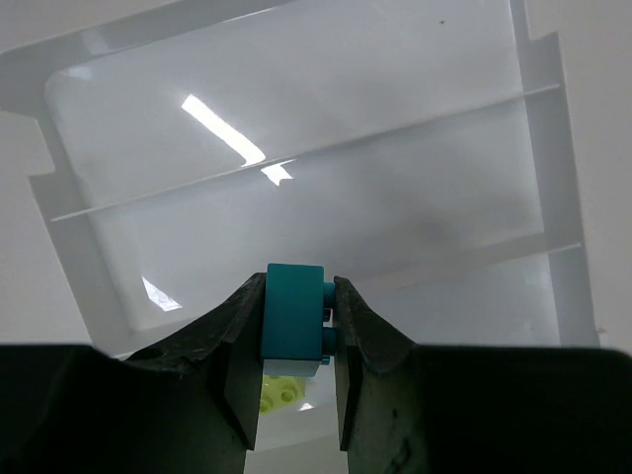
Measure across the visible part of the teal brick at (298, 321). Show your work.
Actual size ≈ 3.7 cm
Opposite edges: (296, 375), (302, 264)
Apparent size = √((302 − 296)² + (375 − 264)²) = 111 px
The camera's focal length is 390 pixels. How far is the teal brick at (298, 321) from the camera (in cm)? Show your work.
Depth = focal length × actual size ÷ apparent size = 390 × 3.7 ÷ 111 = 13.0 cm
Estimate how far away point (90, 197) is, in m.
0.22
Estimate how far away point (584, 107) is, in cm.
21.5
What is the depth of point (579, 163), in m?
0.22
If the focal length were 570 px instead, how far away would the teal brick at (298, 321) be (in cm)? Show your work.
Depth = focal length × actual size ÷ apparent size = 570 × 3.7 ÷ 111 = 19.0 cm
